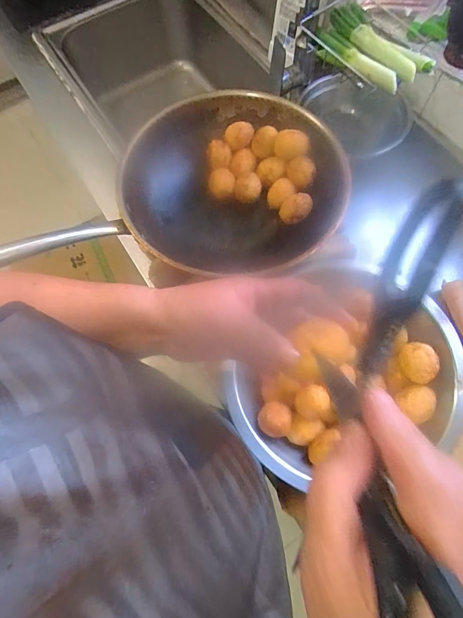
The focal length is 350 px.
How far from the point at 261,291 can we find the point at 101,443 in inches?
5.87

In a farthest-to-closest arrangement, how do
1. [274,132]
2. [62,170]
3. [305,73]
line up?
[62,170]
[305,73]
[274,132]

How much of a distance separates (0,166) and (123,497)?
2.322m

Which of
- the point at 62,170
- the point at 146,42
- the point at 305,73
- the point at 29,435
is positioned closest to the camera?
the point at 29,435

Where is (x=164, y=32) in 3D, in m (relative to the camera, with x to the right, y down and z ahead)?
(-0.206, -0.844, 1.089)

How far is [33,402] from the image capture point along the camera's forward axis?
188 mm

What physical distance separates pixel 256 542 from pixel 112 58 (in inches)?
59.12

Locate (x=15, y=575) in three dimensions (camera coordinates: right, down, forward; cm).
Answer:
(-7.9, 9.7, 12.7)

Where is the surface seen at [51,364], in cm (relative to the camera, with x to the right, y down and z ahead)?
(-11.1, 3.4, 21.6)

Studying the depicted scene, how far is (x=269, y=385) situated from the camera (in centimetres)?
44.8

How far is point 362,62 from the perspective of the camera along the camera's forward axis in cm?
53.5

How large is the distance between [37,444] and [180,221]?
457 millimetres

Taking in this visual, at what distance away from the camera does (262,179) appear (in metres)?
0.579

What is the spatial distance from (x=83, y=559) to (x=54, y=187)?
2289mm

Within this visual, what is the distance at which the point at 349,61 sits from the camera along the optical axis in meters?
0.560

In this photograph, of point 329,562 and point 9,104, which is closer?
point 329,562

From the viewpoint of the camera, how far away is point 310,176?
21.47 inches

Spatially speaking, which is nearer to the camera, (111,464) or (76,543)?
(76,543)

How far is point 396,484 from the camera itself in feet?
0.424

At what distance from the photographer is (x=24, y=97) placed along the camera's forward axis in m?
1.787

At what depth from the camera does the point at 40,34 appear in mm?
887

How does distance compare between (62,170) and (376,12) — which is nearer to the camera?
(376,12)

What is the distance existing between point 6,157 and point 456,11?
2149 mm
